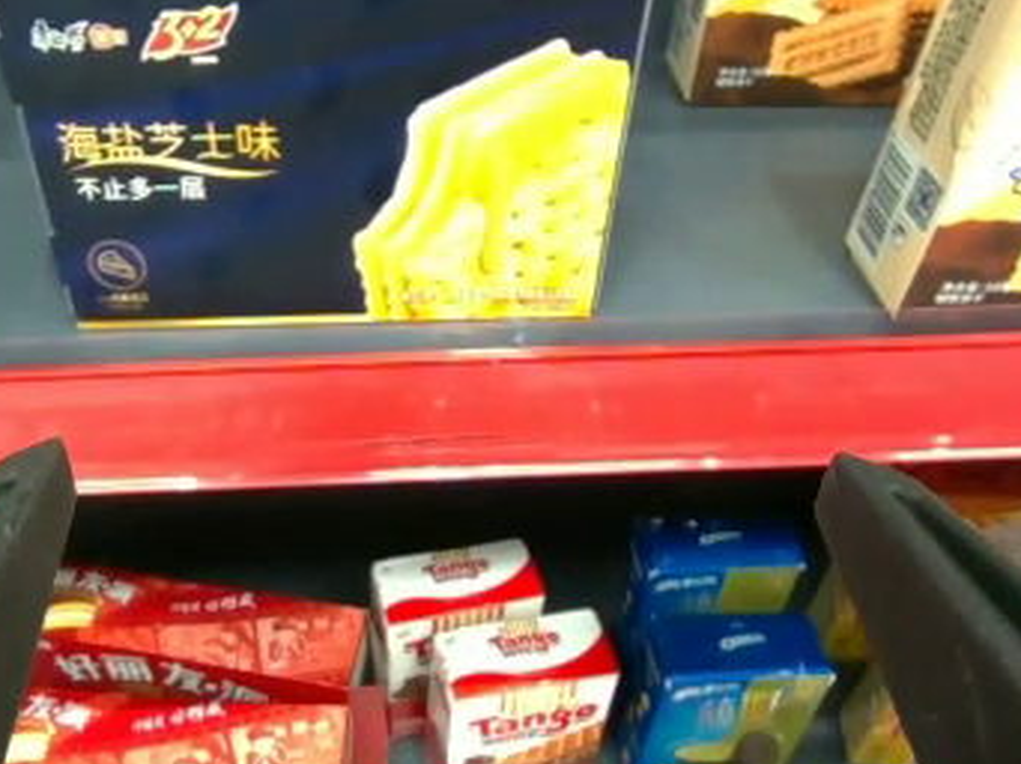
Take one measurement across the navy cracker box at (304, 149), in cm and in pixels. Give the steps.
Real size ~ 16.5 cm
Edge pixels: (31, 149), (619, 149)
Apparent size = 619 - 31 = 588 px
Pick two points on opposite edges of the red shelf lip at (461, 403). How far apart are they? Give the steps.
Real size ~ 4.4 cm
Edge pixels: (459, 351), (464, 476)
Apparent size = sqrt((464 - 459)**2 + (476 - 351)**2) = 125 px
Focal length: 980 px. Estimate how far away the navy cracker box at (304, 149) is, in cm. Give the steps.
Distance from the camera = focal length * real size / apparent size = 980 * 16.5 / 588 = 27.5 cm
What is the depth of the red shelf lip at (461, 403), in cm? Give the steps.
Distance from the camera = focal length * real size / apparent size = 980 * 4.4 / 125 = 34.5 cm
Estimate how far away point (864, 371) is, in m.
0.332
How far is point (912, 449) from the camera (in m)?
0.344
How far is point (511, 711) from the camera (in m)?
0.515
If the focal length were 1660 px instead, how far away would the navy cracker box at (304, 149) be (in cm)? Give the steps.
Distance from the camera = focal length * real size / apparent size = 1660 * 16.5 / 588 = 46.6 cm
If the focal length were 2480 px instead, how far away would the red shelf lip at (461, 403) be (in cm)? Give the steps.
Distance from the camera = focal length * real size / apparent size = 2480 * 4.4 / 125 = 87.3 cm
